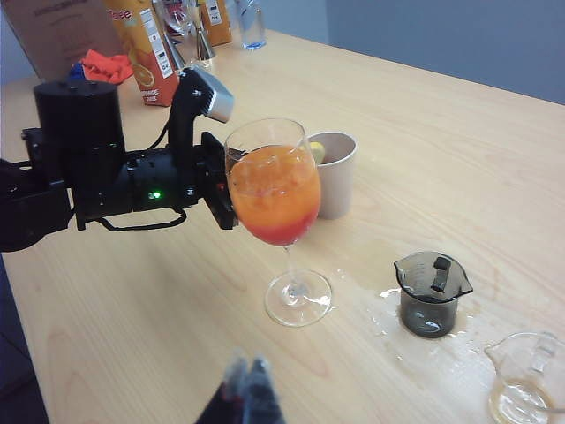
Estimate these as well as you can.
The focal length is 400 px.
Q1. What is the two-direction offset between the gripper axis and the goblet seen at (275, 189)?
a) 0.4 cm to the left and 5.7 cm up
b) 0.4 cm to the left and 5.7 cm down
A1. b) 0.4 cm to the left and 5.7 cm down

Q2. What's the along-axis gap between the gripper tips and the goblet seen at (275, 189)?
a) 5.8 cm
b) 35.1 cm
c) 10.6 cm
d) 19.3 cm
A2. d) 19.3 cm

